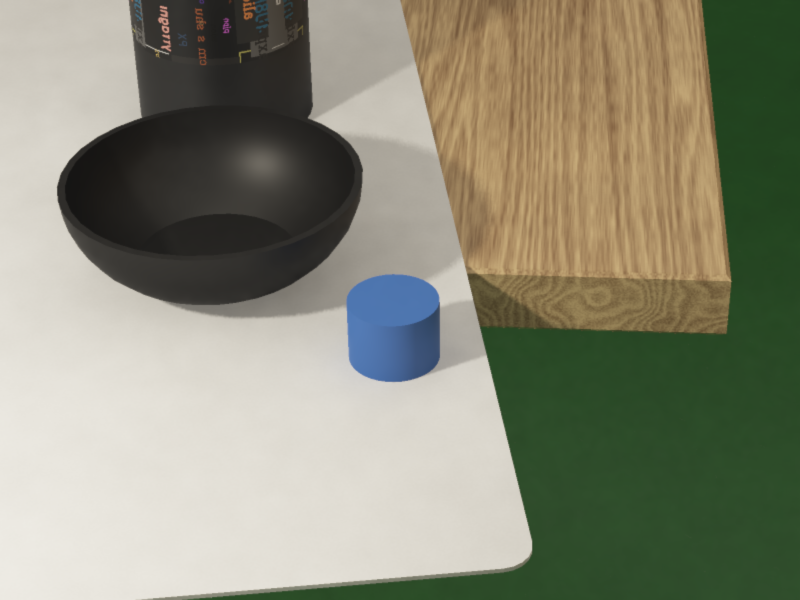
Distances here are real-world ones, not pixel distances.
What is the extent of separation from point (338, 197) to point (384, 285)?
6.9cm

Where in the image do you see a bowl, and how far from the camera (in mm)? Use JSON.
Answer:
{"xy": [211, 201], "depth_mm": 773}

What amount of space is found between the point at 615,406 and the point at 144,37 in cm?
128.4

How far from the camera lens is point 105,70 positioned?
0.886 metres

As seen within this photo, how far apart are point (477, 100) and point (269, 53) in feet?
0.342

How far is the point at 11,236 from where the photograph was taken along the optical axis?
2.521ft

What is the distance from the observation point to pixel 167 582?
0.598m

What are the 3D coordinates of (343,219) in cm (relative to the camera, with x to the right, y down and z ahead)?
(-2.1, -2.9, 70.6)

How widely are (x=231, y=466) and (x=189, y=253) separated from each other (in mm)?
129

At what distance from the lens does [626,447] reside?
197.2 centimetres

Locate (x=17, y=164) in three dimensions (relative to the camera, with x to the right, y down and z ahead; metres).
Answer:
(-0.162, -0.057, 0.816)

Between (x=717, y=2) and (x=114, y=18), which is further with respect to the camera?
(x=717, y=2)

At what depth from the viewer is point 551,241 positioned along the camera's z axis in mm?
761

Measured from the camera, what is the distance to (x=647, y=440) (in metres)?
1.981

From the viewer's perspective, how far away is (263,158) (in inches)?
30.49

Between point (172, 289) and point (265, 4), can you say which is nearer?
point (172, 289)

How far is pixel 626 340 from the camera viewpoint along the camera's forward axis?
212.8 cm

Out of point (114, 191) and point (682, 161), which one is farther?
point (682, 161)
